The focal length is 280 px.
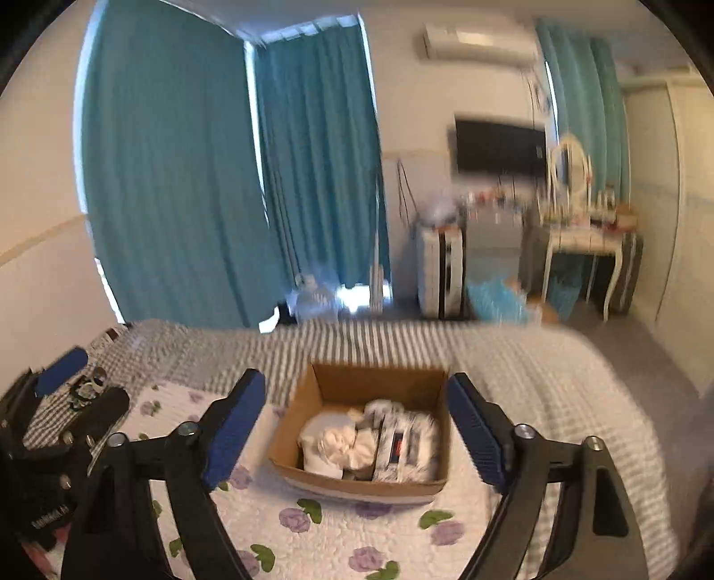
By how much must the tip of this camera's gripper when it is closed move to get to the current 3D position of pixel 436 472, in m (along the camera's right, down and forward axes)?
(0.100, 0.180, 0.155)

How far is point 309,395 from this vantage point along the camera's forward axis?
415 millimetres

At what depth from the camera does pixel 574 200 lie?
1520 millimetres

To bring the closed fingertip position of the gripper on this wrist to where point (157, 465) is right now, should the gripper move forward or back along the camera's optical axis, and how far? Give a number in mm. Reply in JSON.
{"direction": "back", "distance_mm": 71}

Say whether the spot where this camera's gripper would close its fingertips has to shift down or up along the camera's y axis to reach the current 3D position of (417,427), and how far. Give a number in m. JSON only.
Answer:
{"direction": "down", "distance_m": 0.138}

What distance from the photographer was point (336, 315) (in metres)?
1.731

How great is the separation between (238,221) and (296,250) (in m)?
0.653

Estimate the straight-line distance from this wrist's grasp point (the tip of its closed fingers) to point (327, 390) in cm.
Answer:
35.4

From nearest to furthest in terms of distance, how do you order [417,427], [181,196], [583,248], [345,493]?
[345,493] < [417,427] < [181,196] < [583,248]

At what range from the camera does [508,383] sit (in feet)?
1.464

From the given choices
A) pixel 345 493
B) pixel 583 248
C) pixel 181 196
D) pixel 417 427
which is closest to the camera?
pixel 345 493

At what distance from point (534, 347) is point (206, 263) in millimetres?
1529

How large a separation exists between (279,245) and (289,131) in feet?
3.099

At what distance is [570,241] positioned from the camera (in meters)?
1.378

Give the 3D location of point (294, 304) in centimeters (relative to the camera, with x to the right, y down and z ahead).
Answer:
(-38.0, 3.2, 169.4)

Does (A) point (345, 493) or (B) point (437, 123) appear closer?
(A) point (345, 493)

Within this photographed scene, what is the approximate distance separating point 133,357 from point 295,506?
0.730m

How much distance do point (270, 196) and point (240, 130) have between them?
610mm

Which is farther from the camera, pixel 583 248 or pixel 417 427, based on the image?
pixel 583 248

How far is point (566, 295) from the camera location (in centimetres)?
150.7

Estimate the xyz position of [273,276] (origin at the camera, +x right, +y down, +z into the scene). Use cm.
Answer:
(-65.0, -17.9, 211.0)

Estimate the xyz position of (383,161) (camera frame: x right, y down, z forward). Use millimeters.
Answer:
(208, -1005, 1834)

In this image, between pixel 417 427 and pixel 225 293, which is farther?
pixel 225 293

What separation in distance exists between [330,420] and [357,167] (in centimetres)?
193.5

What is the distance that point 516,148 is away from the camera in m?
1.504

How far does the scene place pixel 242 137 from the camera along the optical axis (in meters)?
1.604

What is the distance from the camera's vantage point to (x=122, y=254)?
81.2 centimetres
